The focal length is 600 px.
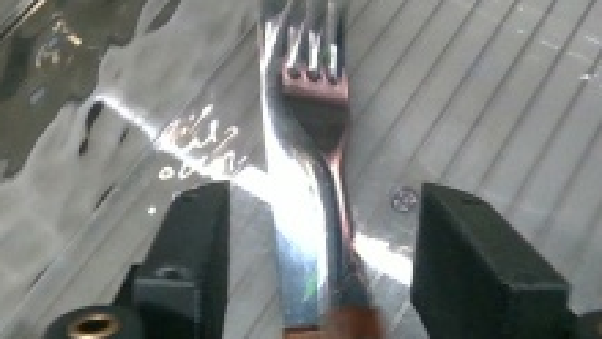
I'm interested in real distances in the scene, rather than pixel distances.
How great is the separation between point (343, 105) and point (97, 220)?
0.082 meters

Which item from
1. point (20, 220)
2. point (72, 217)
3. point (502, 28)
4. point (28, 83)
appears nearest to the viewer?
point (28, 83)

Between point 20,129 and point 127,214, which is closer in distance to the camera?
point 20,129

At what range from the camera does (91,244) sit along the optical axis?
0.563ft

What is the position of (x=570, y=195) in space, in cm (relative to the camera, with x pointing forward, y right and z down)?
(17.3, 7.6, 0.8)

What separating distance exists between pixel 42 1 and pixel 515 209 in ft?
0.435

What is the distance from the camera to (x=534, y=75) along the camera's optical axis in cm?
18.9

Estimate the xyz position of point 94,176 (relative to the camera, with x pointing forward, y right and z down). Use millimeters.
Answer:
(165, -59, 2)

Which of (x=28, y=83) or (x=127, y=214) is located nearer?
(x=28, y=83)

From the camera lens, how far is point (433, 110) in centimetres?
18.5

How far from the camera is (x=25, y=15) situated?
0.115m

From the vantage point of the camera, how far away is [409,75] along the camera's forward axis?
0.191 meters

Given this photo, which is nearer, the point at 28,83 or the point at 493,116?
the point at 28,83

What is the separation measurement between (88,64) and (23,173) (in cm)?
3.0

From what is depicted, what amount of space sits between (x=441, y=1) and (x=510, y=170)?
0.063 meters

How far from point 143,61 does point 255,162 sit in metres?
0.045

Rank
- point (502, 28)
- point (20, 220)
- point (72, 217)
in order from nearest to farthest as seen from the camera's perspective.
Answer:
point (20, 220) → point (72, 217) → point (502, 28)

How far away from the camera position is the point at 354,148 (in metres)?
0.181

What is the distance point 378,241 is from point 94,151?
0.083 meters

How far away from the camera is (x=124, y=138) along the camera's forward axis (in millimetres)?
168

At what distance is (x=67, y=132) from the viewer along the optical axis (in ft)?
0.475

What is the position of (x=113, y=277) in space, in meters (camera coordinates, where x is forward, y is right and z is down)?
(0.168, -0.054, 0.031)

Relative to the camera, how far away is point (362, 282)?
164 mm
